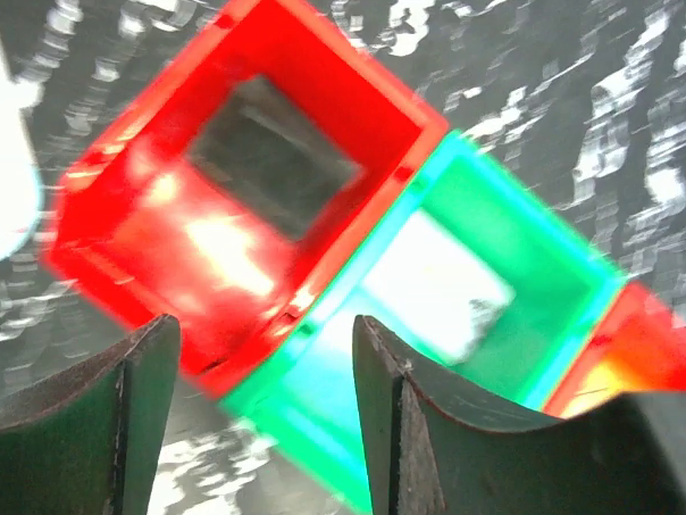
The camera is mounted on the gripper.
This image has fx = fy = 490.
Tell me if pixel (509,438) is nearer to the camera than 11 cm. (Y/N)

Y

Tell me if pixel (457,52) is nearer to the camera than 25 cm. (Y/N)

N

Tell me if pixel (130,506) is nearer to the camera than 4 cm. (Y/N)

N

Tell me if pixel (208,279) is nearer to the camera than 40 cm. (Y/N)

Y

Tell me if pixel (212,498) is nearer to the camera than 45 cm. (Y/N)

Y

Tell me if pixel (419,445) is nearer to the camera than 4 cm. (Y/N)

N

